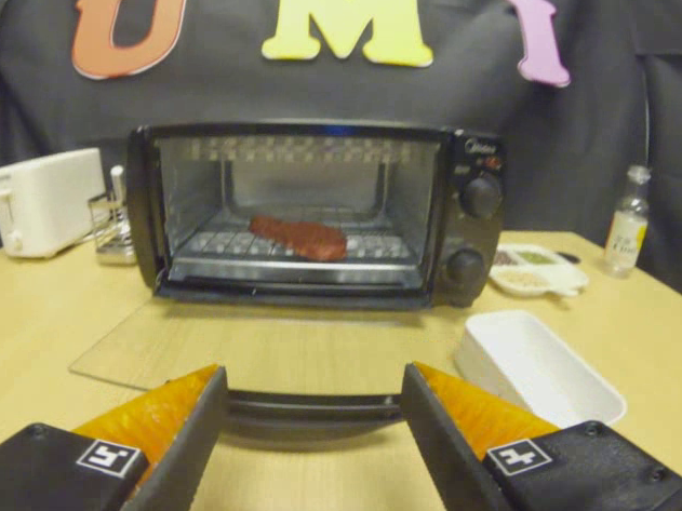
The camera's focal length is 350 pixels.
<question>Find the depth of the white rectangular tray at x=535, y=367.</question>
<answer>9.6 in</answer>
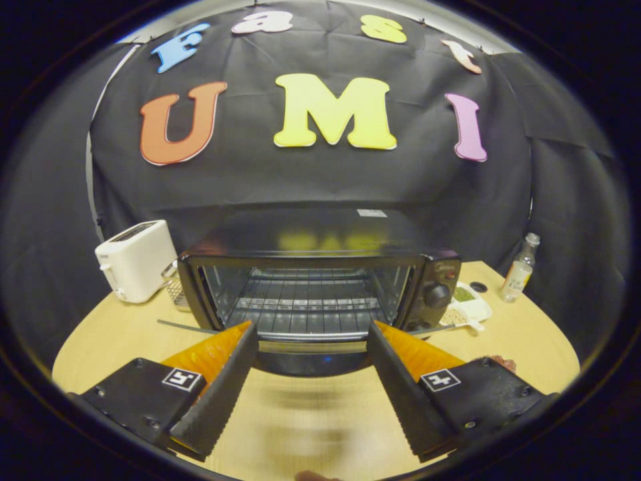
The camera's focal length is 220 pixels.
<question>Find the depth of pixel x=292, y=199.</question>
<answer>22.3 in</answer>
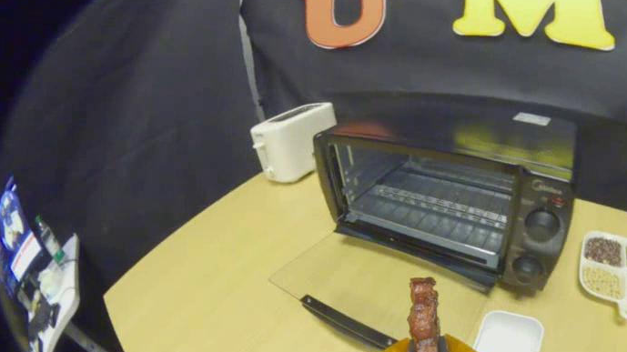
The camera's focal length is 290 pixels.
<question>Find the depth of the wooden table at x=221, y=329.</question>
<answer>14.7 in</answer>
